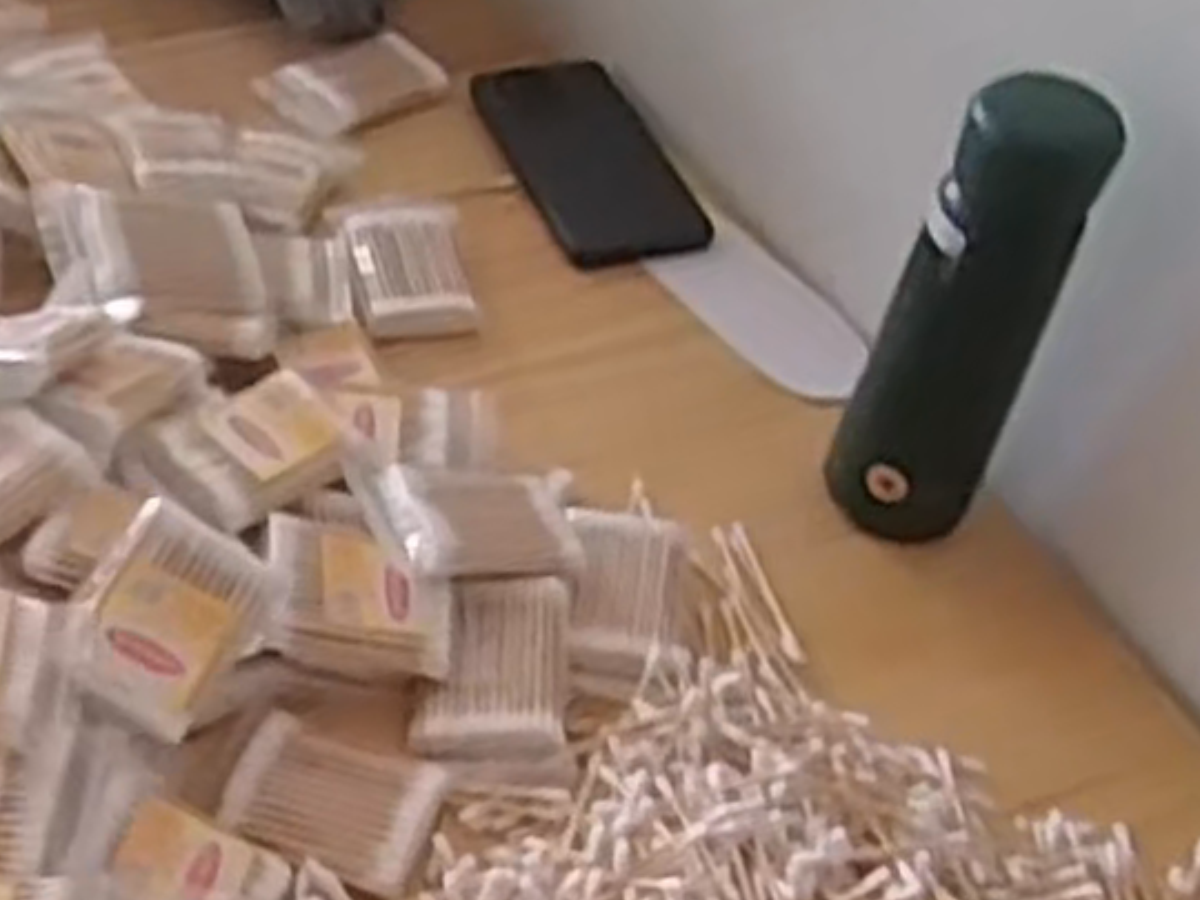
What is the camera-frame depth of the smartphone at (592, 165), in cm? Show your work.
Opposite edges: (522, 66), (653, 262)
True span parallel to the image plane ≈ 11.5 cm
Span in pixels = √((653 − 522)² + (262 − 66)²) = 236 px
Focal length ≈ 1730 px
Depth = focal length × true span / span in pixels = 1730 × 11.5 / 236 = 84.3 cm
